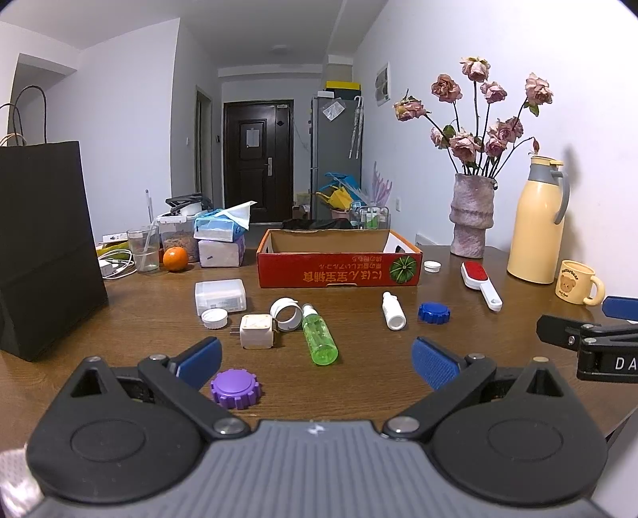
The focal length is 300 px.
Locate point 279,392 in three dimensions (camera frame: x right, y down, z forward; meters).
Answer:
(-0.042, 0.140, 0.309)

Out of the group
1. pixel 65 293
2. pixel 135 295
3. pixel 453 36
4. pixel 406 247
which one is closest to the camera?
pixel 65 293

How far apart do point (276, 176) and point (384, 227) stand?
299.3 cm

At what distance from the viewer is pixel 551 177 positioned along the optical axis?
0.534m

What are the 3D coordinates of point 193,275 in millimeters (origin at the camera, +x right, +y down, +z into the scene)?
(-286, 21, 650)

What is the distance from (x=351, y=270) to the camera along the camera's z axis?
579 millimetres

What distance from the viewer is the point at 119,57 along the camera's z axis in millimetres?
2046

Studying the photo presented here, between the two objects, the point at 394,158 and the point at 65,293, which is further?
the point at 394,158

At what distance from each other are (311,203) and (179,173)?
153.2cm

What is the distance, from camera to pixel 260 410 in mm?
280

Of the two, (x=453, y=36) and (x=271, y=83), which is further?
(x=271, y=83)

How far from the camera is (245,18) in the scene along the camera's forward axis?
2.356 meters

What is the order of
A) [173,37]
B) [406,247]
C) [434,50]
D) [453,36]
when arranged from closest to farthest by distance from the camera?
[406,247]
[453,36]
[434,50]
[173,37]

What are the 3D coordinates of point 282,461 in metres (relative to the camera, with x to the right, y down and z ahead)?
(-0.007, 0.037, 0.048)

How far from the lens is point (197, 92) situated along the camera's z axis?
124.06 inches

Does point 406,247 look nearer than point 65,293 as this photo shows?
No

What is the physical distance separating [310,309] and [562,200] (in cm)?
61.0

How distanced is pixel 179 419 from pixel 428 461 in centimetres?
5.4

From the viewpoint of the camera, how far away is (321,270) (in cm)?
57.5

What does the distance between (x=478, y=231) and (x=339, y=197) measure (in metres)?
2.207

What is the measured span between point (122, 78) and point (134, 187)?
124.0 cm

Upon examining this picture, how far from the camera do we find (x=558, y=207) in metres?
0.533

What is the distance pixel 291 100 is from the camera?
4399mm
